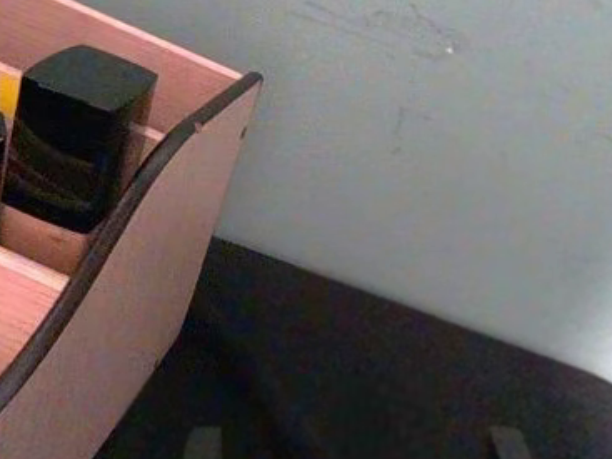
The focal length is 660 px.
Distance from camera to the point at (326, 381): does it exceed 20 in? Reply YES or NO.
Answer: NO
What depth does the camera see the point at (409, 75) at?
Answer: roughly 13.8 in
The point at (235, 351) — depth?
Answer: roughly 12.7 in
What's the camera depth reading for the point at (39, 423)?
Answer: roughly 6.8 in
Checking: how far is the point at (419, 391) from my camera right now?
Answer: roughly 13.7 in
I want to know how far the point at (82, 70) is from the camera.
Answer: roughly 7.3 in
